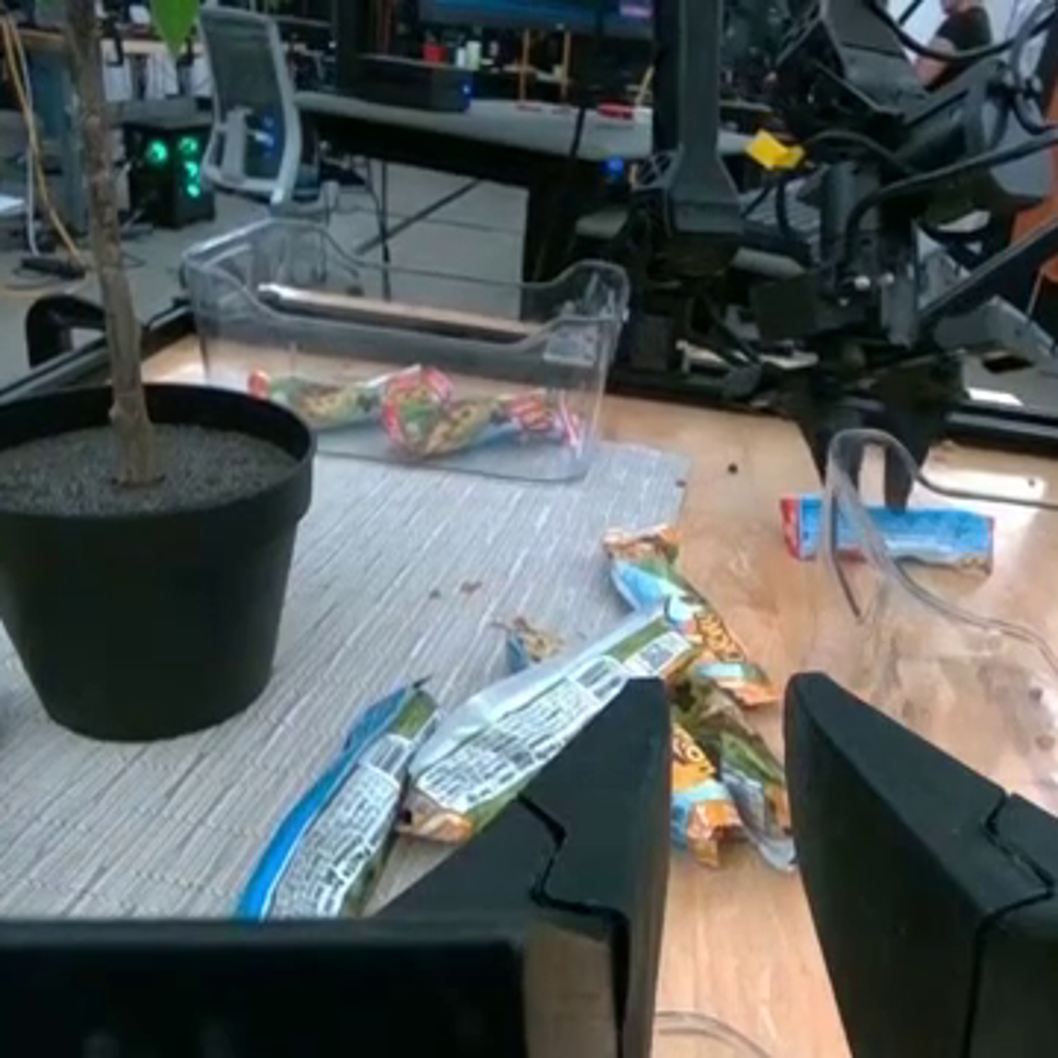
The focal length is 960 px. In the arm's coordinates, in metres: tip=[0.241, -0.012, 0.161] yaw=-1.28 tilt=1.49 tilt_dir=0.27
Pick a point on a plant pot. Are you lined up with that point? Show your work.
Plant pot: pixel (124, 559)
Going straight down, the gripper lands: below the image
Offset right in the image ≈ -0.152 m
Offset up in the image ≈ 0.168 m
Image right, in the arm's axes = (cos(yaw), sin(yaw)) = (cos(-1.28), sin(-1.28)) = (0.287, -0.958)
Image up, in the arm's axes = (-sin(yaw), cos(yaw)) = (0.958, 0.287)
Move = offset right · image right + offset up · image up = -0.152 · (0.287, -0.958) + 0.168 · (0.958, 0.287) = (0.117, 0.194) m
Goal = tip + move = (0.241, -0.012) + (0.117, 0.194) = (0.358, 0.182) m
Distance to move = √(0.117² + 0.194²) = 0.227 m
Lined up (within 0.02 m)? 0.227 ≥ 0.02, so no
